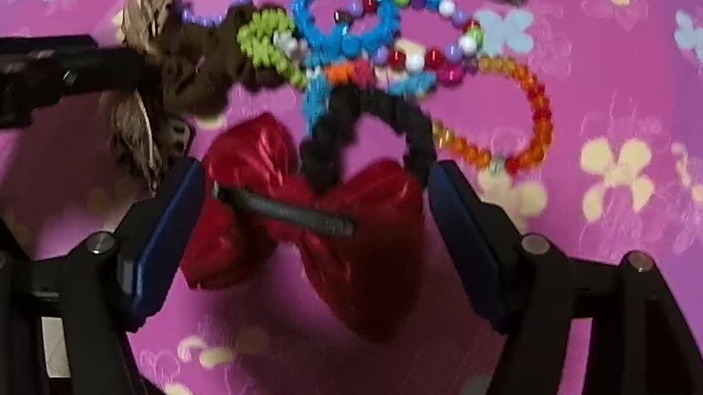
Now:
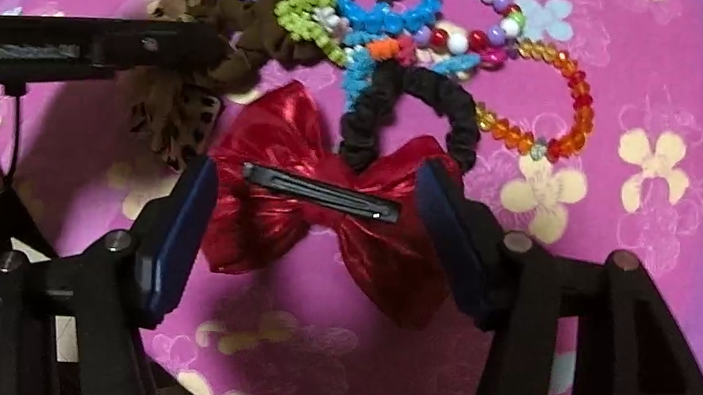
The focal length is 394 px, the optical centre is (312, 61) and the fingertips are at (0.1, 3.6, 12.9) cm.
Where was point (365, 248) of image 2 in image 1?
[329, 266]
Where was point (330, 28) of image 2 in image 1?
[289, 53]
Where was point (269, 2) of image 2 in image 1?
[231, 28]
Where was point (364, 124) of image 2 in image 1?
[321, 149]
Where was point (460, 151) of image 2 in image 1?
[419, 170]
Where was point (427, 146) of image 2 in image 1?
[386, 166]
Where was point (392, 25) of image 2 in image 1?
[349, 48]
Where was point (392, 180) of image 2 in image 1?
[352, 200]
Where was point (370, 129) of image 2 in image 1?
[328, 153]
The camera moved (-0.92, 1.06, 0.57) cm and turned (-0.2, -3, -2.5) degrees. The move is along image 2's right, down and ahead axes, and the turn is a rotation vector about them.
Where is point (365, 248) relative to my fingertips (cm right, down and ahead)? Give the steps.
Match in image 1: (329, 266)
Lens distortion: too large to triangulate
Estimated depth ~ 11.9 cm
Right of the camera ~ 1.8 cm
Down from the camera ~ 6.2 cm
From the fingertips = (right, down, depth) - fingertips = (1.8, 6.2, 11.9) - (0.1, 3.6, 12.9) = (1.7, 2.6, -1.0) cm
Between the fingers? no
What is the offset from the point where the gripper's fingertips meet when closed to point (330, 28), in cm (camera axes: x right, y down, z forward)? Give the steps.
Match in image 1: (289, 53)
Lens distortion: small
Corrected for the turn = (289, 53) rotated by (0.2, 3, 2.5) degrees = (310, 51)
Disparity in y = 51 - 28 = 23 px
Pixels from centre = 51 - 61 = -10 px
Depth = (focal length * move down - pixels from centre * move ahead) / disparity = (394 * 1.06 - (-10) * 0.57) / 23 = (417.64 - (-5.7)) / 23 = 423.34 / 23 = 18.4 cm
Right of the camera = (x - centre x) * depth / focal length = (330 - 312) * 18.4 / 394 = 0.8 cm
Down from the camera = (y - centre y) * depth / focal length = (28 - 61) * 18.4 / 394 = -1.5 cm
From the fingertips = (right, down, depth) - fingertips = (0.8, -1.5, 18.4) - (0.1, 3.6, 12.9) = (0.7, -5.1, 5.5) cm
Between the fingers? no
